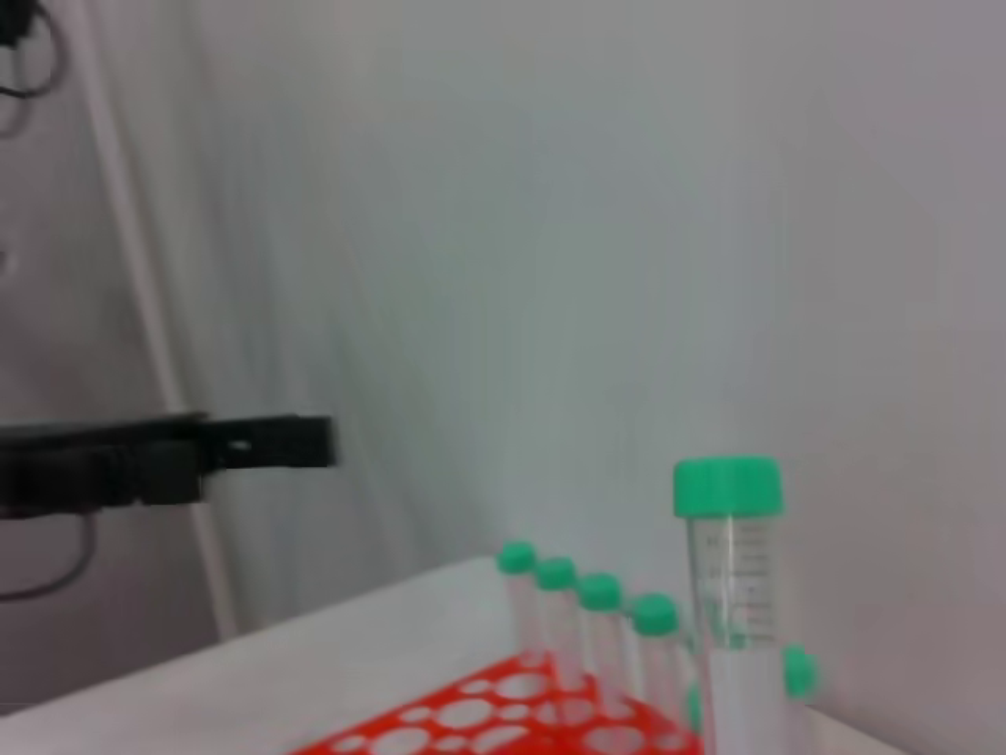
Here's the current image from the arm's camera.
the green cap at [654, 612], width
Answer: 2.0 centimeters
Hey, which is nearer the camera, the test tube at [514, 562] or the green cap at [654, 612]?
Answer: the green cap
